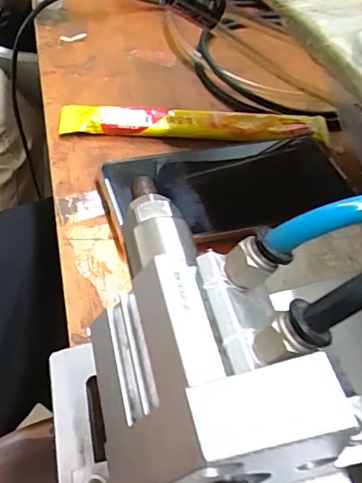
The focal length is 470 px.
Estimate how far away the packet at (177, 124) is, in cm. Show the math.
Endpoints: (59, 119), (329, 130)
Actual size ≈ 20.3 cm
Size in the image = √((329 - 59)² + (130 - 119)²) = 270 px
Distance = focal length · actual size / size in the image = 470 · 20.3 / 270 = 35.3 cm
